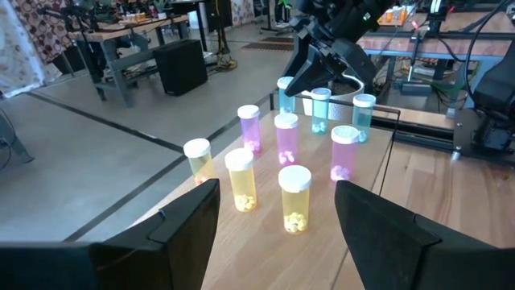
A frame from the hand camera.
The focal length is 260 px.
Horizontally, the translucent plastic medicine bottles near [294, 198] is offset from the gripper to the right.
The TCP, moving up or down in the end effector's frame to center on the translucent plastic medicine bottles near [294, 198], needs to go 2.3 in down.
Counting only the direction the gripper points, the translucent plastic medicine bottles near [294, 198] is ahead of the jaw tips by 3.7 in.
